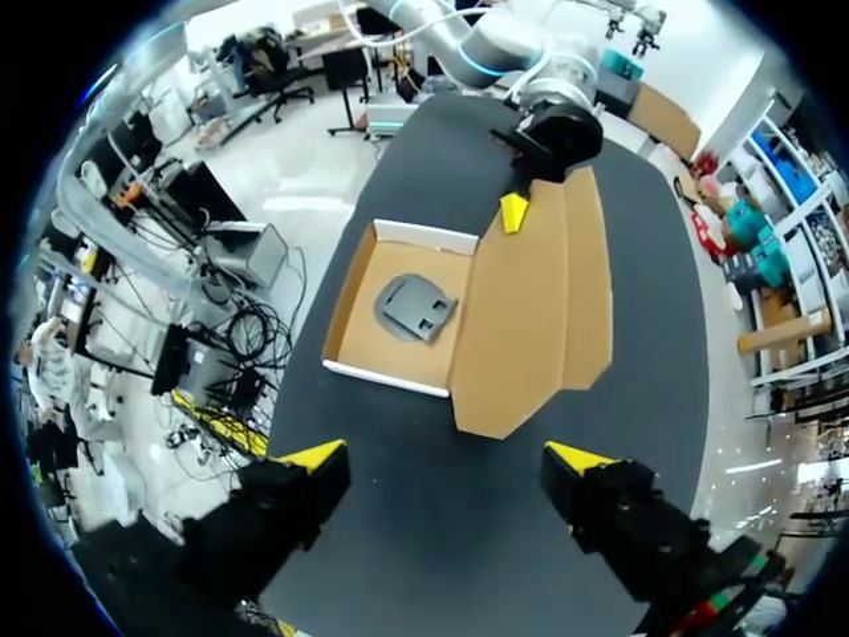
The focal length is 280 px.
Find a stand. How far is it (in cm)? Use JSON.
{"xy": [414, 303], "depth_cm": 32.8}
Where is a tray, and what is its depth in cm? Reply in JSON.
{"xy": [348, 299], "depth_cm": 32.6}
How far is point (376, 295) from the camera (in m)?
0.348
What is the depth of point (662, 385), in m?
0.338
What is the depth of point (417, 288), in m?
0.333
